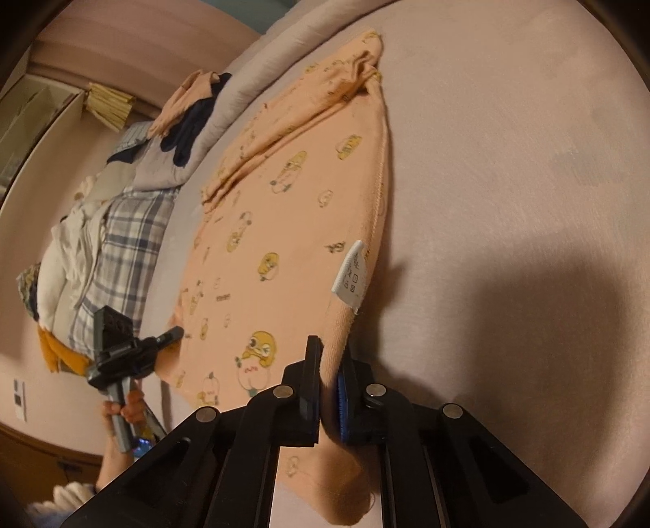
Depth-wise, which is further back, the white care label at [350, 273] or the dark garment at [195, 126]?
Answer: The dark garment
How far is it from the dark garment at [195, 126] over to the plaid cloth at [122, 248]?
Answer: 16.5 in
Estimate the distance between the camera and the plaid cloth at [122, 248].
Answer: 22.4 in
I want to know how far the spot at pixel [237, 336] is from the camera.
Answer: 6.5 in
I want to know how far the spot at pixel [282, 232] is from the camera.
Answer: 6.5 in
How far does the camera sit from the spot at pixel [164, 127]?
Answer: 18.3 in
